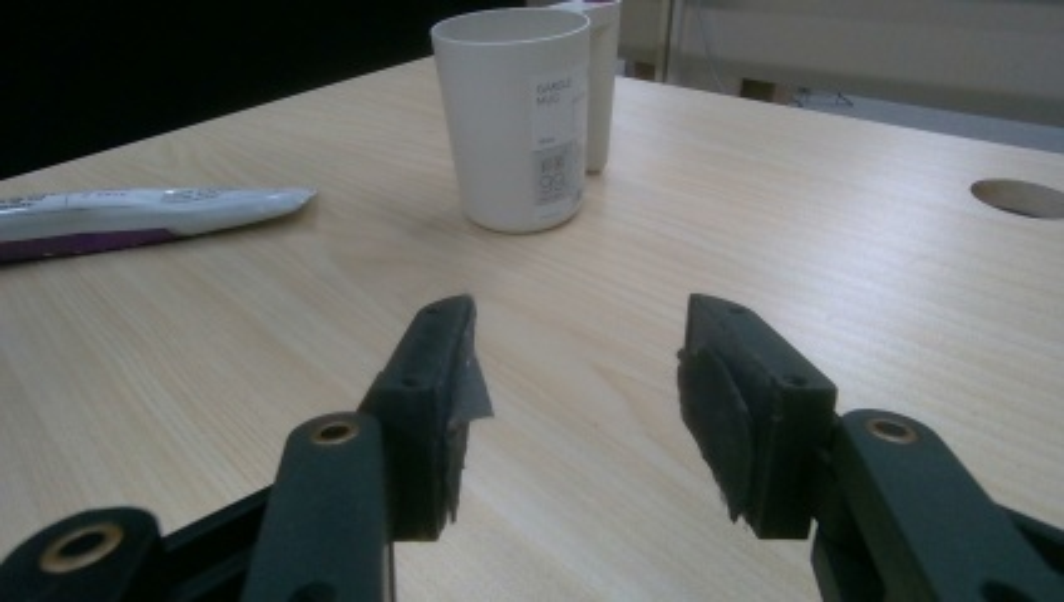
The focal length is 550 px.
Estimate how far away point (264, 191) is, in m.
0.304
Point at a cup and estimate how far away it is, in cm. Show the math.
Location: (520, 119)
Opposite edges: (447, 120), (585, 120)
Apparent span = 585 - 447 = 138 px
Real span ≈ 6.6 cm
Distance = focal length · real span / apparent span = 550 · 6.6 / 138 = 26.3 cm
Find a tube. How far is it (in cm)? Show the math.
Location: (136, 211)
Opposite edges: (153, 189), (159, 241)
Apparent span = √((159 - 153)² + (241 - 189)²) = 52 px
Real span ≈ 2.9 cm
Distance = focal length · real span / apparent span = 550 · 2.9 / 52 = 30.7 cm
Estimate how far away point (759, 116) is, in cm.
41.8
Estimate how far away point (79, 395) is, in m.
0.210
